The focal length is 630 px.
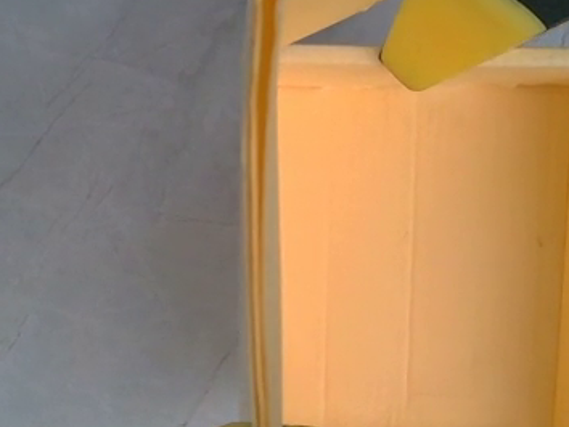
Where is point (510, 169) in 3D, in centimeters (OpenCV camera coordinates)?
(8.2, -1.6, 23.1)

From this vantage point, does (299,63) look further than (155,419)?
No

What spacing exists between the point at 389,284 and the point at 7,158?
0.169m

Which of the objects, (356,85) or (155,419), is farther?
(155,419)

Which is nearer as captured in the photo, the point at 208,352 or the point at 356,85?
the point at 356,85

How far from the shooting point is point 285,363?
0.736ft

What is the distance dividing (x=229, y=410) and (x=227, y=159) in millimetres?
111

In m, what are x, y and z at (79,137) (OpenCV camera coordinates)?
(-0.089, -0.033, 0.273)

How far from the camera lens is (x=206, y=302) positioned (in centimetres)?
27.8

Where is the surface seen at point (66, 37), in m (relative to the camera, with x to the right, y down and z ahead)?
(-0.096, -0.078, 0.276)

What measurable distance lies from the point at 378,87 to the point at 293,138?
0.115ft

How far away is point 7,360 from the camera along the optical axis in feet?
0.852

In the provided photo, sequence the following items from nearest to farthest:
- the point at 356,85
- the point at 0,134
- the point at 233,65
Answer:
the point at 356,85 → the point at 0,134 → the point at 233,65

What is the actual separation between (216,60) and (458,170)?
12.3 cm

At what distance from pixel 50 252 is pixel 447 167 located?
16.7cm

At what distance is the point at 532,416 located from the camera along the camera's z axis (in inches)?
9.11

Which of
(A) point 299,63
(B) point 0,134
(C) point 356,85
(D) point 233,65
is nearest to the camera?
(A) point 299,63

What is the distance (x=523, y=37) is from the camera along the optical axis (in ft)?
0.473

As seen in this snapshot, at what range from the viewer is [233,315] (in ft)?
0.917

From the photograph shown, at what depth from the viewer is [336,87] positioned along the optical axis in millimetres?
222

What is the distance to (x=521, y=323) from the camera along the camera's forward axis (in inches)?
9.21

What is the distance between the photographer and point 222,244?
0.281m

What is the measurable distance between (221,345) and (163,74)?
0.406ft
